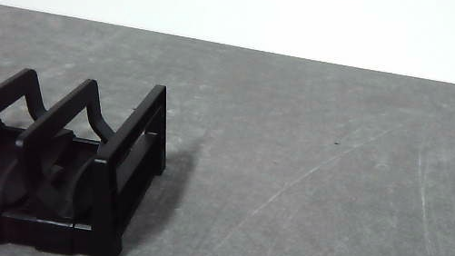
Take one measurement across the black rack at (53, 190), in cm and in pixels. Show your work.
Actual size ~ 11.2 cm
Edge pixels: (53, 251), (73, 90)
Apparent size = sqrt((73 - 53)**2 + (251 - 90)**2) = 162 px
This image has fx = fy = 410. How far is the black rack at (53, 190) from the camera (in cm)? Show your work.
Distance = focal length * actual size / apparent size = 410 * 11.2 / 162 = 28.3 cm
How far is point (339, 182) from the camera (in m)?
0.391
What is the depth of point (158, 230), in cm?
30.1
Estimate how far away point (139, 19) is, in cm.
68.8
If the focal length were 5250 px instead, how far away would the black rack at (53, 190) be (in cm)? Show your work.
Distance = focal length * actual size / apparent size = 5250 * 11.2 / 162 = 363.0 cm
